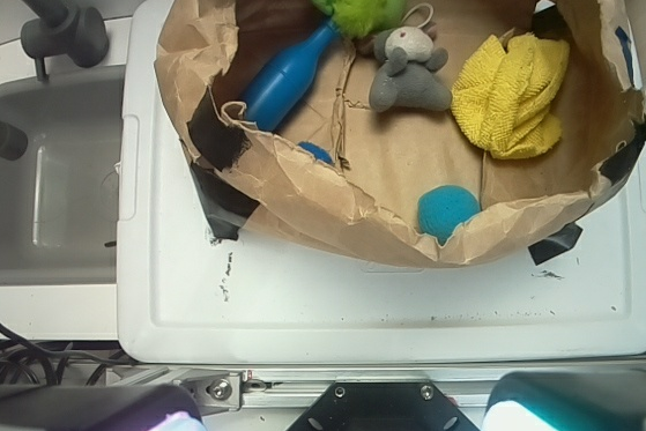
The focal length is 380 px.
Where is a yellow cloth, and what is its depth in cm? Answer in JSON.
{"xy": [505, 89], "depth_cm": 24.1}
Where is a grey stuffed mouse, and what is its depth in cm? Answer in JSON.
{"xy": [405, 82], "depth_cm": 25.4}
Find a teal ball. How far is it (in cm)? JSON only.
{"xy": [448, 205], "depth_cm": 24.1}
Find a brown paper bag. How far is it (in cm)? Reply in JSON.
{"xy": [259, 181], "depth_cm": 17.0}
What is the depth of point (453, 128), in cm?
27.8
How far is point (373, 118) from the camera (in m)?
0.280
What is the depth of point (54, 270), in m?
0.298
